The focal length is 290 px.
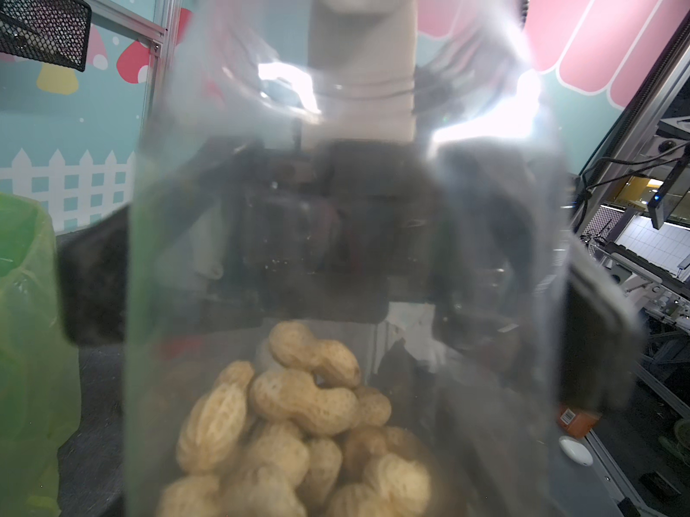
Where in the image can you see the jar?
(340,223)

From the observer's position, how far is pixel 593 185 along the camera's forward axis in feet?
2.045

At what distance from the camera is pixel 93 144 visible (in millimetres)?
614

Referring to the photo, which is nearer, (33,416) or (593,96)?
(33,416)

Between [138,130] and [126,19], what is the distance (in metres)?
0.233

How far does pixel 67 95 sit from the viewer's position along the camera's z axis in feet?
1.755

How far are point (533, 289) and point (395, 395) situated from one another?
26 millimetres

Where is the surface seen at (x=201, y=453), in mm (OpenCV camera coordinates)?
(-22, 28, 43)

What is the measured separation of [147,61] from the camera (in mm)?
663

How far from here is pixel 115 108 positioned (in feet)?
2.078

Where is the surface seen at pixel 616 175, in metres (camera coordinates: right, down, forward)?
(0.547, -0.157, 0.612)

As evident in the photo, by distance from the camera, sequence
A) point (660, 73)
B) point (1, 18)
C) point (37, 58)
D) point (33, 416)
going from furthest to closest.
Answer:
point (660, 73) → point (37, 58) → point (1, 18) → point (33, 416)

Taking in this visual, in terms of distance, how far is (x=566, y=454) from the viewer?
0.629 meters

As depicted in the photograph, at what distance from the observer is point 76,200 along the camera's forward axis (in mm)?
617

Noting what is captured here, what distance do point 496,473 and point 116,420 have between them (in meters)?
0.454

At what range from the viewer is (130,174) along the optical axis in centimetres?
73.3

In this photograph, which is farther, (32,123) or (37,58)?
(32,123)

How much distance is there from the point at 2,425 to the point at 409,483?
0.230 meters
